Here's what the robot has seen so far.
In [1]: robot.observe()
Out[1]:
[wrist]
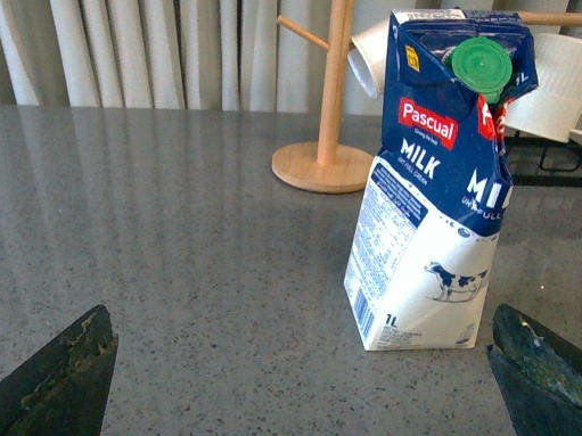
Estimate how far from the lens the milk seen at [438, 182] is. 24.1 centimetres
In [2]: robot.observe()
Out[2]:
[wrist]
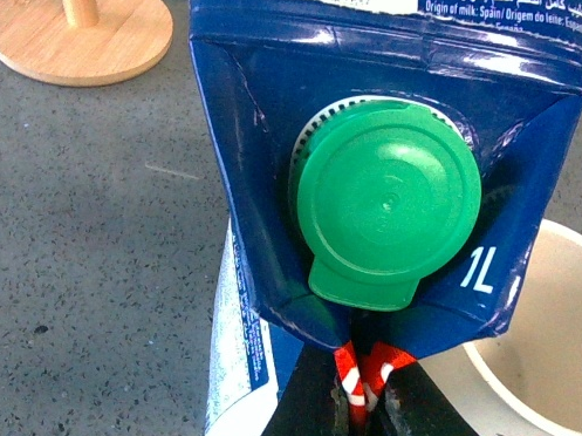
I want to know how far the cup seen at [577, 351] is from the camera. 22.0 centimetres
